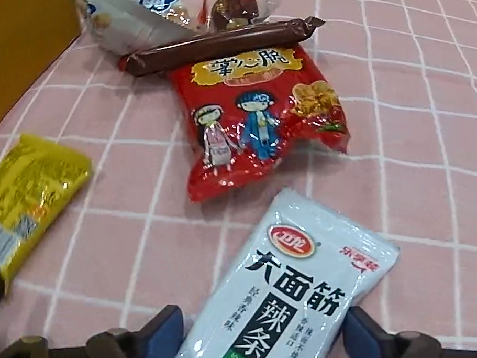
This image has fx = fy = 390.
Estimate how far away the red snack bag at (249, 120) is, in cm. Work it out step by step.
Physical size: about 7.7 cm
Edge pixels: (189, 134), (339, 100)
Apparent size = sqrt((339 - 189)^2 + (134 - 100)^2) = 154 px
Distance = focal length * physical size / apparent size = 390 * 7.7 / 154 = 19.5 cm
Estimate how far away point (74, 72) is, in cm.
24.8
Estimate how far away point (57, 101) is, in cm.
23.4
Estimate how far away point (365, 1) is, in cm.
29.3
